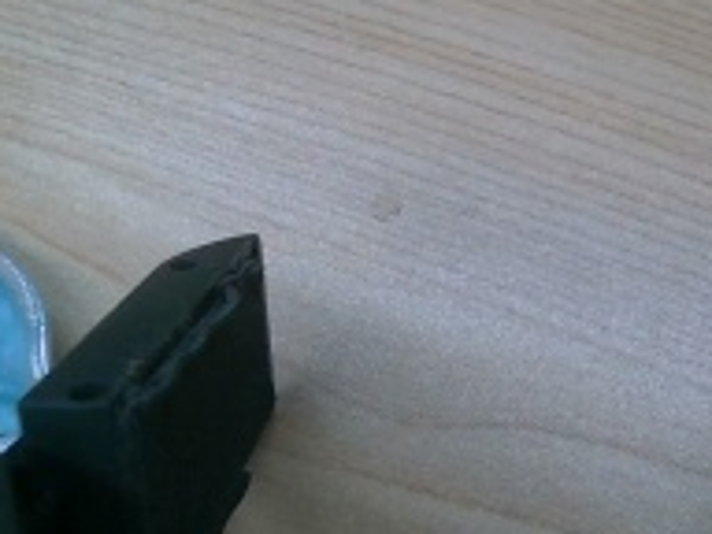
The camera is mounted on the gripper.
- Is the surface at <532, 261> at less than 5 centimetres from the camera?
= Nope.
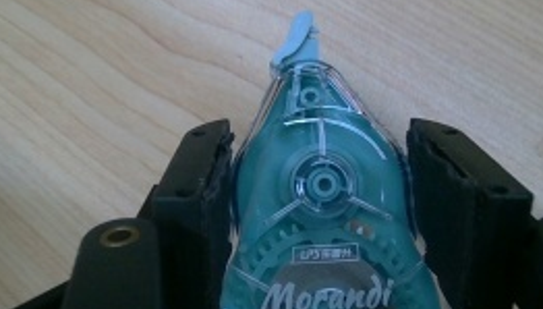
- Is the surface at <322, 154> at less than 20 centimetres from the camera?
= Yep.
